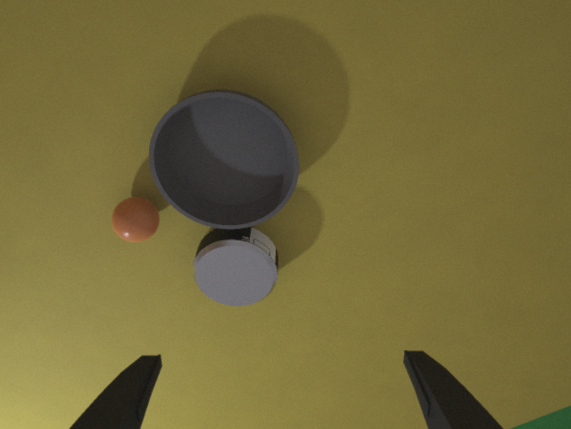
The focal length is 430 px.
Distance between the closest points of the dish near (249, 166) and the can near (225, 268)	11 millimeters
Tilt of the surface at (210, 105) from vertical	90°
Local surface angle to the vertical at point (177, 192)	13°
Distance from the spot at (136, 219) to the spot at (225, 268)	95 millimeters
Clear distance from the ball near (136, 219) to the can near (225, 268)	44 millimeters
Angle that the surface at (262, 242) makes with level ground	90°
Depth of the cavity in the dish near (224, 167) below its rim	27 millimeters
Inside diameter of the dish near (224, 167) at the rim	119 millimeters
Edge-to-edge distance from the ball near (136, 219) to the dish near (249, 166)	22 millimeters
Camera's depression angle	58°
